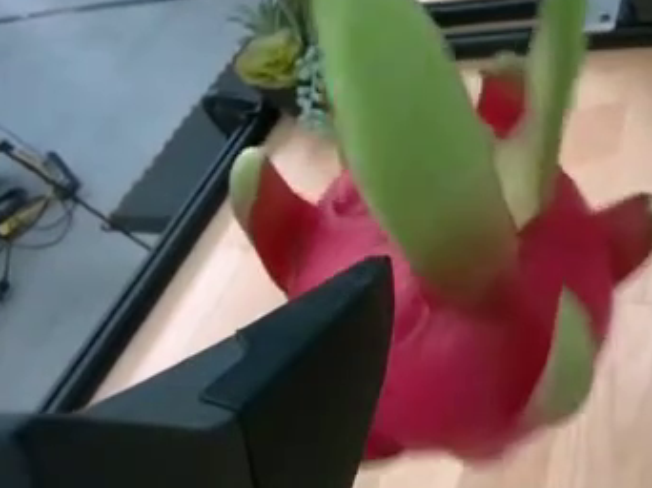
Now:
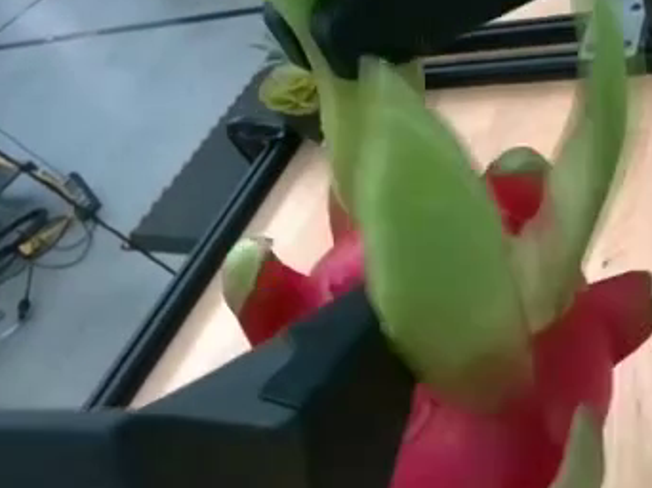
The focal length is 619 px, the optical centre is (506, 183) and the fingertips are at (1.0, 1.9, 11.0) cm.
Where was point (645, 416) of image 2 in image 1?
[617, 383]
